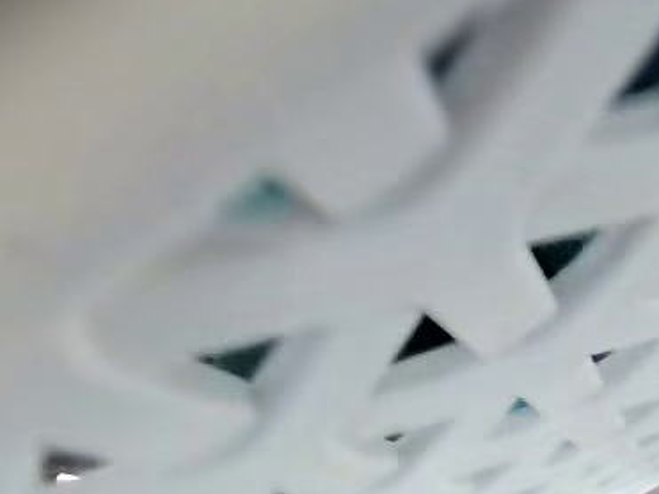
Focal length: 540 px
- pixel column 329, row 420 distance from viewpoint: 8.1 centimetres
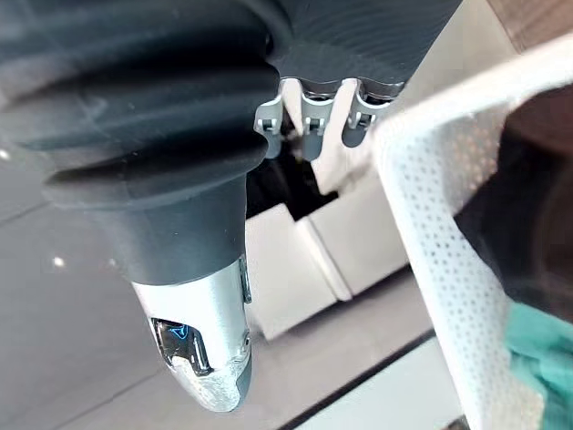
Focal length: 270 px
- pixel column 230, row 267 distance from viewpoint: 6.4 centimetres
